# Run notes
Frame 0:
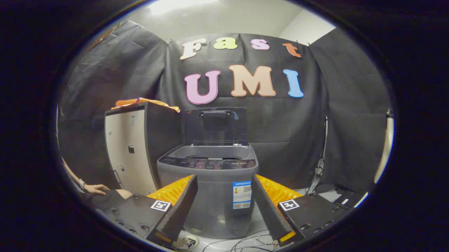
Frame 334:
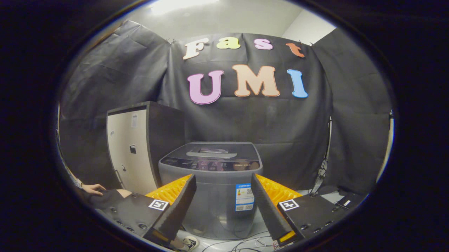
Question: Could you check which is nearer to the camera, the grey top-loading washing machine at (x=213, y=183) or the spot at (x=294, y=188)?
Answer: The grey top-loading washing machine at (x=213, y=183).

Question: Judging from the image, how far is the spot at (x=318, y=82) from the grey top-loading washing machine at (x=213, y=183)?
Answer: 110.3 centimeters.

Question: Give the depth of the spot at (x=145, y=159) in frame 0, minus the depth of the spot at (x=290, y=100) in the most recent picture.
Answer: -37.9 centimeters.

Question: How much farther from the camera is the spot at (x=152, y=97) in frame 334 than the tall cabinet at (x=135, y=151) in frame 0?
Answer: 44.6 centimeters.

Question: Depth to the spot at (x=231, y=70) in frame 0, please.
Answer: 77.3 centimeters.

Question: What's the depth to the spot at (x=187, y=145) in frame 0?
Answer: 57.0 centimeters.

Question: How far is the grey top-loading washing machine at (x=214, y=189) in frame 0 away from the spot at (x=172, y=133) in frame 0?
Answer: 36.9 centimeters.

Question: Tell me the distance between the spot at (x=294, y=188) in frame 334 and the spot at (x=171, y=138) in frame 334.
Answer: 103.9 centimeters.

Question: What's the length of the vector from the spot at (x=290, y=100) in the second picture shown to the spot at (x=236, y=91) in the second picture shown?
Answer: 39.4 centimeters.

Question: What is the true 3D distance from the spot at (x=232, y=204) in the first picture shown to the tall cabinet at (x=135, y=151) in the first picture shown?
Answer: 43.5 centimeters.

